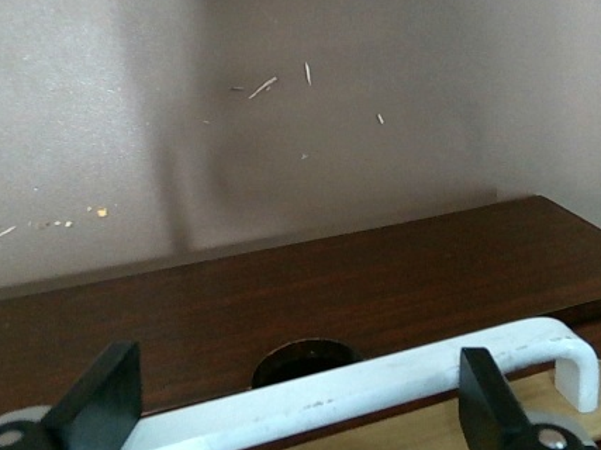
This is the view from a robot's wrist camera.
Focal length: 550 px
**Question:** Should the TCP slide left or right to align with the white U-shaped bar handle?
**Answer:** left

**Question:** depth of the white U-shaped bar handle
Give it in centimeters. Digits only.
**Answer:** 14

